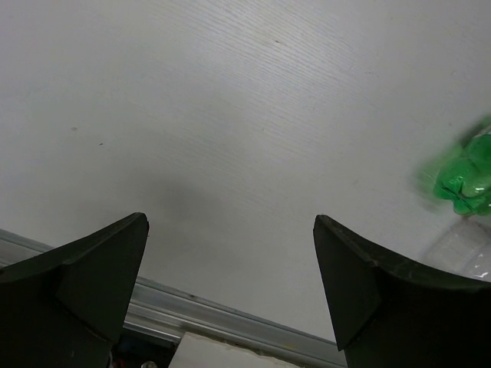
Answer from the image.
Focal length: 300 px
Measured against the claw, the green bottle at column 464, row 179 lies right.
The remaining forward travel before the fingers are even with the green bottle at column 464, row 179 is 0.11 m.
